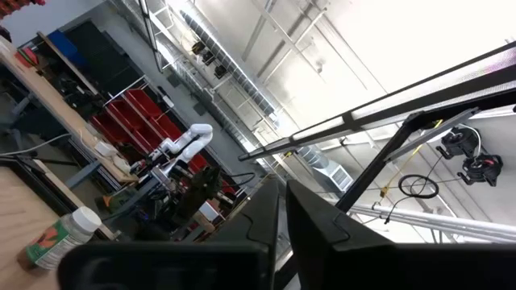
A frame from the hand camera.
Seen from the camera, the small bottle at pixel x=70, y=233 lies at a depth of 0.455 meters.
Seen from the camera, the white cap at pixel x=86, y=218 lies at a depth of 0.467 meters.
